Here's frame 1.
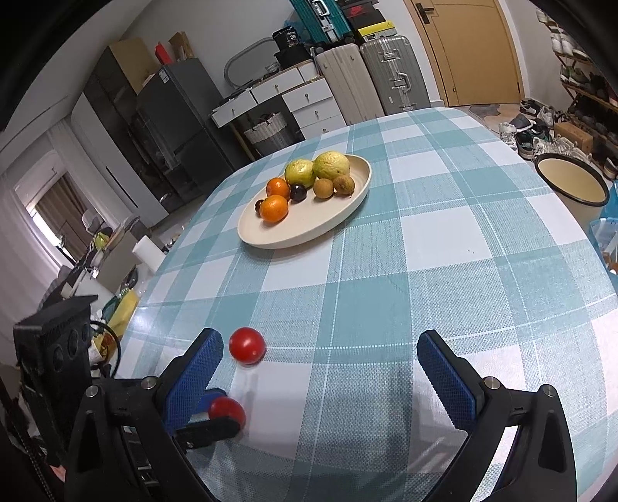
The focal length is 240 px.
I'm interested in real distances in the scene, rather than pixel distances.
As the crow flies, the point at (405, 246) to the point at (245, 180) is 50.5 centimeters.
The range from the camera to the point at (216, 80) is 189.7 centimeters.
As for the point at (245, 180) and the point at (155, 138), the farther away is the point at (155, 138).
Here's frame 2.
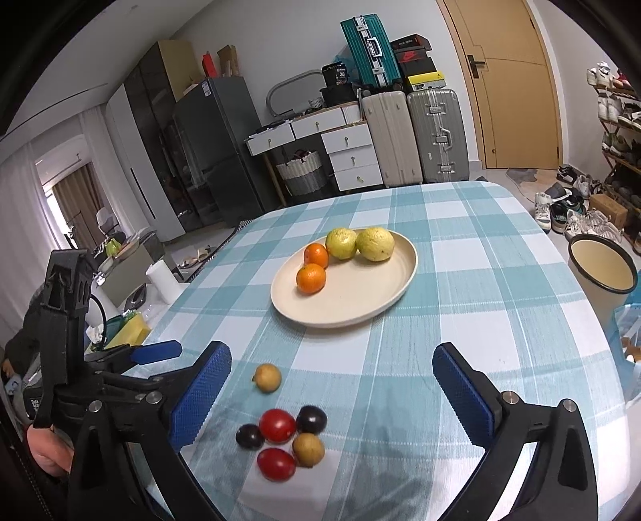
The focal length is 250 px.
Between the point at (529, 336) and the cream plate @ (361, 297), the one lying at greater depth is the cream plate @ (361, 297).
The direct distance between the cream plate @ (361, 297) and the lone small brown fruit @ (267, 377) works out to 15.1 centimeters.
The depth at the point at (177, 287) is 69.5 centimeters.
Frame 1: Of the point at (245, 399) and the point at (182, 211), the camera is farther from the point at (182, 211).
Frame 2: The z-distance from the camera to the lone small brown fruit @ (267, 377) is 22.6 centimeters.
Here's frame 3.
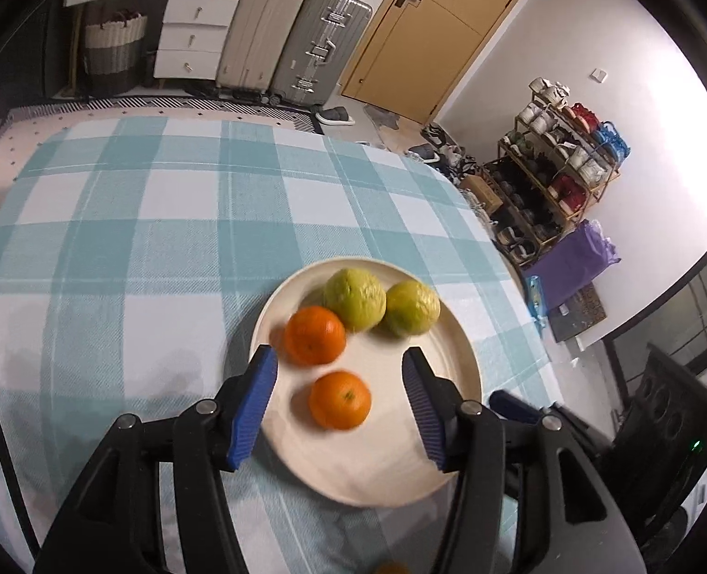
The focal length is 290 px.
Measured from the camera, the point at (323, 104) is 173.0 centimeters away.
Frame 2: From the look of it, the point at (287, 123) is 188.4 centimeters from the camera.
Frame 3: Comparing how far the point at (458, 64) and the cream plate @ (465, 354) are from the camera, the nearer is the cream plate @ (465, 354).
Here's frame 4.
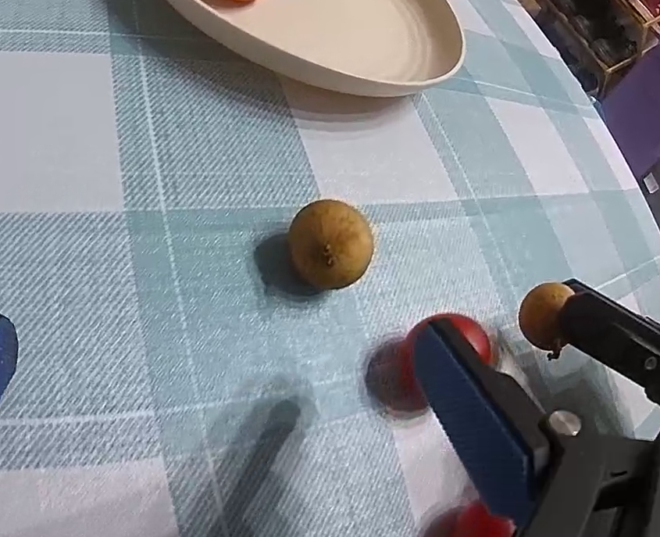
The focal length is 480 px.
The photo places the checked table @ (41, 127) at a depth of 15.2 centimeters.
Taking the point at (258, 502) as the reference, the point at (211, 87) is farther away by 5.9 centimeters.
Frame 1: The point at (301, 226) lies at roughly 30.4 centimeters from the camera.
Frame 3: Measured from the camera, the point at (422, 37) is 186.0 centimeters away.
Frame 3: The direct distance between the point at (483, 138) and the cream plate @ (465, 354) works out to 269.9 centimeters.
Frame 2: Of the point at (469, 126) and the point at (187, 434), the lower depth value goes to the point at (187, 434).
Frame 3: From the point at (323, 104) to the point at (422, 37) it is 137.0 centimeters.
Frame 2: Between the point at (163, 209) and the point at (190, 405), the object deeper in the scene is the point at (163, 209).
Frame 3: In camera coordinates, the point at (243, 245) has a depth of 25.9 centimeters.
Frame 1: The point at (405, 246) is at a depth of 21.6 centimeters.
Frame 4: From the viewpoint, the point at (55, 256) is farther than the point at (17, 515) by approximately 3.5 centimeters.
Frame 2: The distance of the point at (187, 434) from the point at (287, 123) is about 235.3 centimeters.
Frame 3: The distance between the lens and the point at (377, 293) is 22.8 centimeters.
